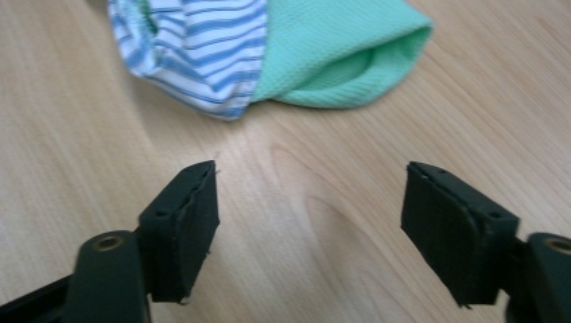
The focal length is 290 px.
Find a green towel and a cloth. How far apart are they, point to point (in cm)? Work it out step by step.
Green towel: pixel (344, 45), depth ~ 14.2 cm
Cloth: pixel (230, 53), depth ~ 13.2 cm
Difference across the image ~ 5.4 cm
Depth difference = 14.2 - 13.2 = 1.0 cm
Straight-line distance = sqrt(difference across the image**2 + depth difference**2) = sqrt(5.4**2 + 1.0**2) = 5.5 cm
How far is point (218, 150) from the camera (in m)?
0.14
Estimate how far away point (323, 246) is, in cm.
12.7
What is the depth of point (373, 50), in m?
0.16
